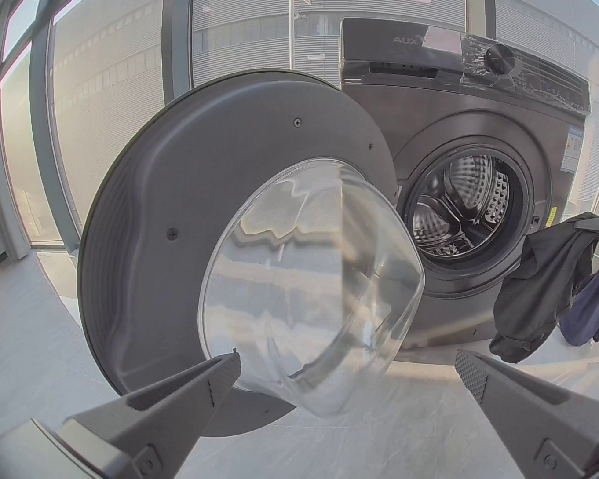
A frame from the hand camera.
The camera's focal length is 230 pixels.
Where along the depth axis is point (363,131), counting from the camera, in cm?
Point (363,131) sits about 24.6 cm away.
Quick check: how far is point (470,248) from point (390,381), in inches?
About 17.7 in.
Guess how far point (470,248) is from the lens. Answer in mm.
It's about 521 mm away.
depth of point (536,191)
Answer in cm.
It's 33.9 cm away.
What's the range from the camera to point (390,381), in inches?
Roughly 21.9 in.
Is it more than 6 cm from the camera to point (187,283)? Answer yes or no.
Yes
